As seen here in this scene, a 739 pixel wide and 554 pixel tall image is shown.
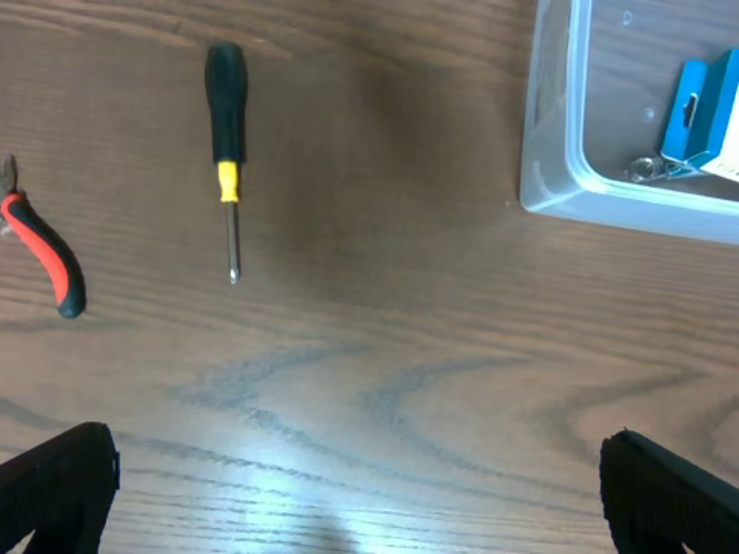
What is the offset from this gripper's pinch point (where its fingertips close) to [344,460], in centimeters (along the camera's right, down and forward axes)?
(-1.3, 7.8, 20.7)

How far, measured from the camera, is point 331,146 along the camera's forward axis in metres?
0.321

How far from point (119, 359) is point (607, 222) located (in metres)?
0.314

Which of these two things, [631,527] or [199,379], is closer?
[631,527]

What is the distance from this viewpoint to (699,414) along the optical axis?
32.3 cm

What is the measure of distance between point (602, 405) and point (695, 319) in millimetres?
85

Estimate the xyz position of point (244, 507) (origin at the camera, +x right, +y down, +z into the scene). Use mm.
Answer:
(-75, 137, 295)

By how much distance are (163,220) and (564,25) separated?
9.92 inches

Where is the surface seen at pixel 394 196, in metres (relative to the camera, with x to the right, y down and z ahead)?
(0.016, -0.052, 0.321)

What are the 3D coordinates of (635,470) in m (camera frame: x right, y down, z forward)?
(0.045, 0.032, 0.084)

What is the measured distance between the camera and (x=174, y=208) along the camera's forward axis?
30.8cm

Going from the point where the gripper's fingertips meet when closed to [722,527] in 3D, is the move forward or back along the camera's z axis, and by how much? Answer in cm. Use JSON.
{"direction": "back", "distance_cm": 3.1}

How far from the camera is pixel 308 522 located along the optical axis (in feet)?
0.974

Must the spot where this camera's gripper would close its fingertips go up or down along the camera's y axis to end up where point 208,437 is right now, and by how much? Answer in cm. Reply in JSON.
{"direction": "down", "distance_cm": 6.3}

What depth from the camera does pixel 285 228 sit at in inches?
12.33

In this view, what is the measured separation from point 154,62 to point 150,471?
25.5 centimetres

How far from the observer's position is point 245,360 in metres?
0.303

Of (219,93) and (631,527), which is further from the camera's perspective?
(219,93)

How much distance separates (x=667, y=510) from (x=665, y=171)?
0.315m

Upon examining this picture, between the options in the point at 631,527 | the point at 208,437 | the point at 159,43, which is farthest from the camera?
the point at 159,43

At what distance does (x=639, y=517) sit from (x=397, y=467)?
235 mm

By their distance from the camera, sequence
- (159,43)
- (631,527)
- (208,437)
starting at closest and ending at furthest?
(631,527)
(208,437)
(159,43)

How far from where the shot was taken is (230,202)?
0.309m

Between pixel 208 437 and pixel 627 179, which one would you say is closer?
pixel 208 437

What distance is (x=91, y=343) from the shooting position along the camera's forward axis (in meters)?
0.297

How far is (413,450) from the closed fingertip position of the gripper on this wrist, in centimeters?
22.5

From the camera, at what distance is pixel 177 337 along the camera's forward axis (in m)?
0.301
